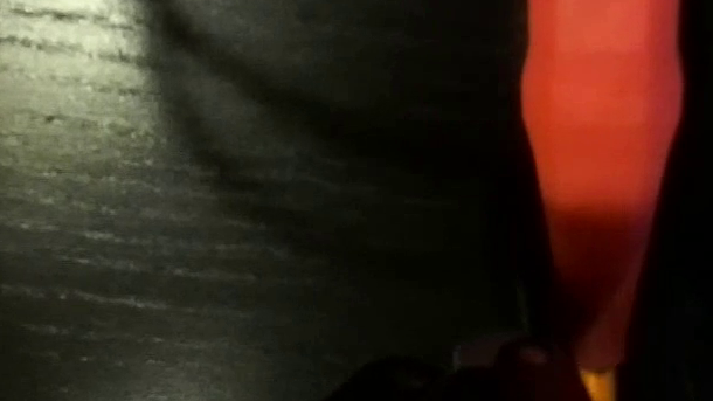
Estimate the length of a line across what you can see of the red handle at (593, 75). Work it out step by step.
True span ~ 2.5 cm
Edges: (524, 75), (680, 77)
Span in pixels = sqrt((680 - 524)**2 + (77 - 75)**2) = 156 px
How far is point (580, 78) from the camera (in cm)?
13.6
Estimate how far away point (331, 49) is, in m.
0.16
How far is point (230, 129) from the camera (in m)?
0.17
